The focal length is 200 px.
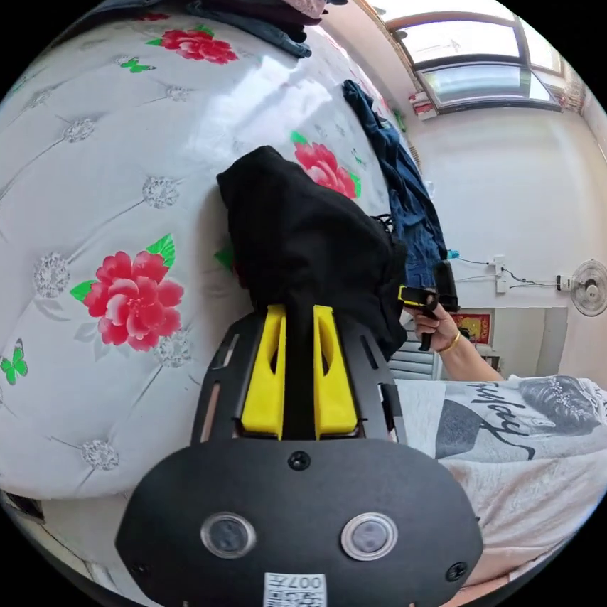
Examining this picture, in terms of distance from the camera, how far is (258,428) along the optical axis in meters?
0.060

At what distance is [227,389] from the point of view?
0.070 meters

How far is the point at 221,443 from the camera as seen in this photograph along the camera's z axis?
1.89 inches

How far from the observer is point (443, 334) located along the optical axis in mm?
342

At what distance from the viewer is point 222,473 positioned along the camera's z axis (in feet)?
0.133

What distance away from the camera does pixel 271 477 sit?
0.135ft

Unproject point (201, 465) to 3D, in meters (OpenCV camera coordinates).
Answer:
(-0.030, 0.047, 0.041)

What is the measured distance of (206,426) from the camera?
0.058m

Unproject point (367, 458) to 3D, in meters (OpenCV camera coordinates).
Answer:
(0.018, 0.044, 0.045)

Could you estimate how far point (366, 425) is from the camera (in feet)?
0.196

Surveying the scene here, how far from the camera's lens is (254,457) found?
4.6cm
